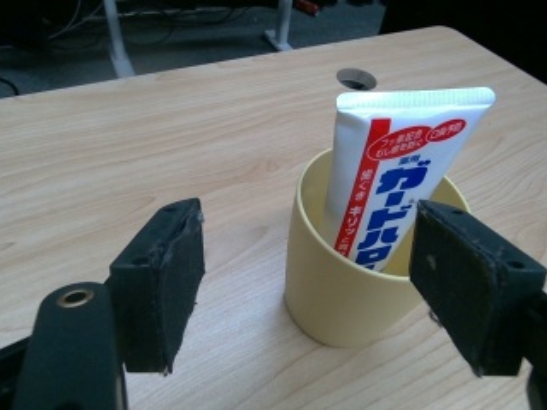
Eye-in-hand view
is there a yellow mug here
(Y/N)
Y
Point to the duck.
not in the image
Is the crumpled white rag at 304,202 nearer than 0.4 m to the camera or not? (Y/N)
not found
